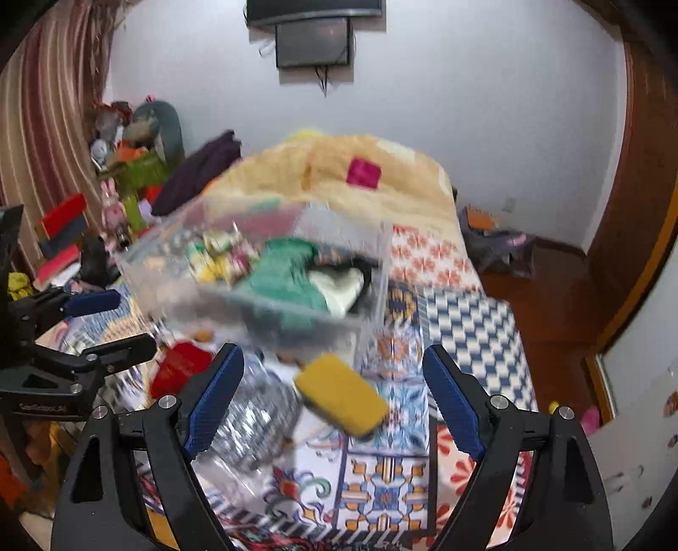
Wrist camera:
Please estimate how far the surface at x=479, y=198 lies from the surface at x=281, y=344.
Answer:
160.3 centimeters
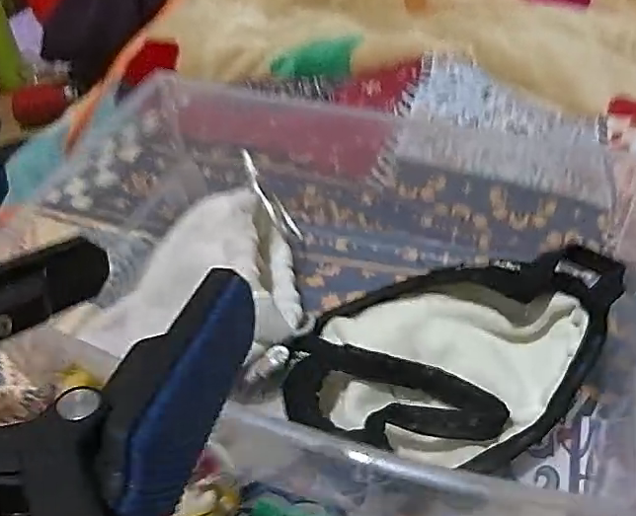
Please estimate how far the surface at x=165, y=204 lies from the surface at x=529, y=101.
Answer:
28.9 centimeters
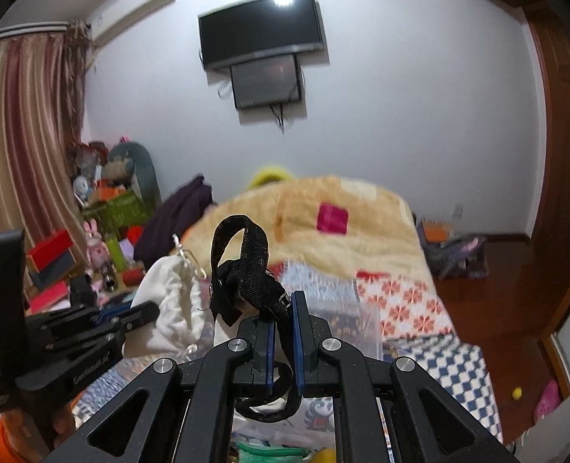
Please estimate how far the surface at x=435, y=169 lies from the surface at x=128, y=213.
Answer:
205.4 centimeters
